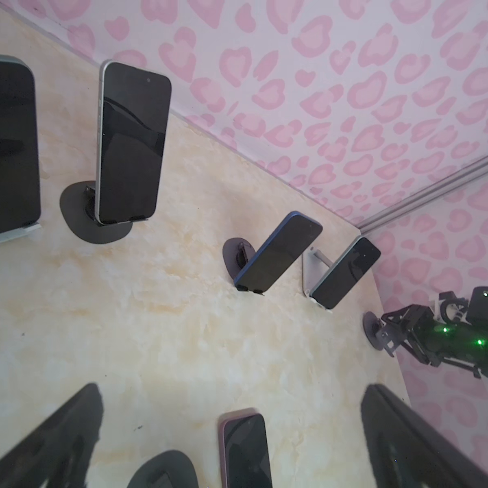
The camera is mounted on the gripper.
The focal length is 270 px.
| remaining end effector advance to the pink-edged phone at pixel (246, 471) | 116 mm. |
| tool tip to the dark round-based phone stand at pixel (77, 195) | 325 mm. |
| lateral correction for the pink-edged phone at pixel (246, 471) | Right: 20 mm. |
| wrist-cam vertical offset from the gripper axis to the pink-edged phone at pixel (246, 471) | Down: 288 mm. |
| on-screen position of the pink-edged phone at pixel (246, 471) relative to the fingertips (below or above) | Below. |
